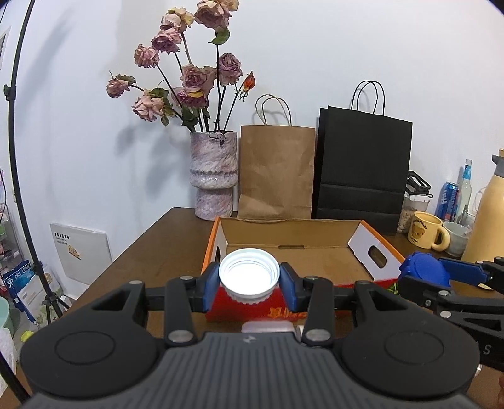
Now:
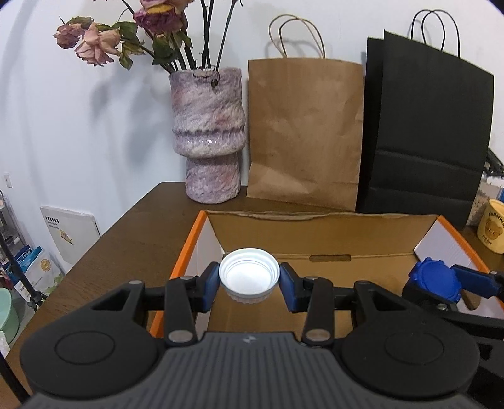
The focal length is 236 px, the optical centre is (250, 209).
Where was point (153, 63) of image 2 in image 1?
[183, 124]
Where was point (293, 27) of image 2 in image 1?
[271, 103]
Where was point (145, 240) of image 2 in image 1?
[173, 239]
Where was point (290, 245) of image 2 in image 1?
[267, 239]
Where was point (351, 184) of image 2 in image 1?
[306, 207]
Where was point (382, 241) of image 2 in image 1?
[323, 237]
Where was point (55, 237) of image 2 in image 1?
[61, 252]
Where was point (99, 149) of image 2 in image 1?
[121, 178]
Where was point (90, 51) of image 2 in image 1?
[146, 111]
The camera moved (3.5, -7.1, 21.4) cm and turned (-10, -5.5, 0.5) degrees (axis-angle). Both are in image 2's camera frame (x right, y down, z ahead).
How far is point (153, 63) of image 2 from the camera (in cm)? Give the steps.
In image 1: (183, 124)
Lens distortion: too large to triangulate
Depth by eye ≈ 30.1 cm
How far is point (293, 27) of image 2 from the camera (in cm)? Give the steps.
In image 1: (271, 103)
Lens distortion: too large to triangulate
Depth by eye ≈ 34.1 cm
